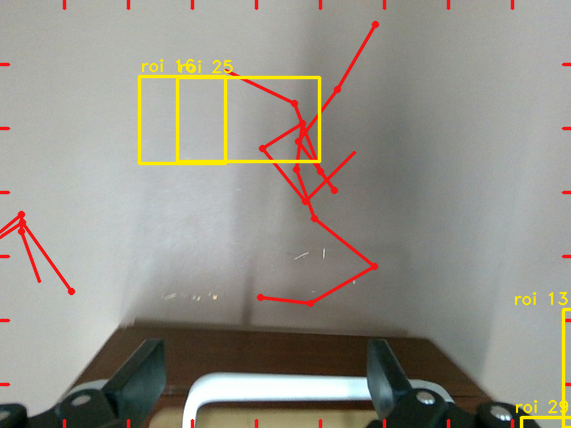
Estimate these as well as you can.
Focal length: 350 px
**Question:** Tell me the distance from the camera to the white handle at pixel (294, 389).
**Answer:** Approximately 23.0 cm

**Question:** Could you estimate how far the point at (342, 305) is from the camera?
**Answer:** Approximately 38.2 cm

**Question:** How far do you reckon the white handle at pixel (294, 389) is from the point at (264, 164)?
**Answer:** Approximately 20.8 cm

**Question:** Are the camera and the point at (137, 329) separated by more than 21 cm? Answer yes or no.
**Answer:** Yes

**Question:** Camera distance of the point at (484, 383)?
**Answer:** Approximately 42.1 cm

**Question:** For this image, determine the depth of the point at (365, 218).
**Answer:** Approximately 37.0 cm

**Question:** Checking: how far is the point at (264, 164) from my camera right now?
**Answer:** Approximately 34.8 cm

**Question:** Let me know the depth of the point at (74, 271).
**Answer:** Approximately 33.9 cm

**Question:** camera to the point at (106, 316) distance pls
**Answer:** Approximately 35.0 cm

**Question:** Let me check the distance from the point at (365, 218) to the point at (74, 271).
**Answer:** Approximately 30.0 cm

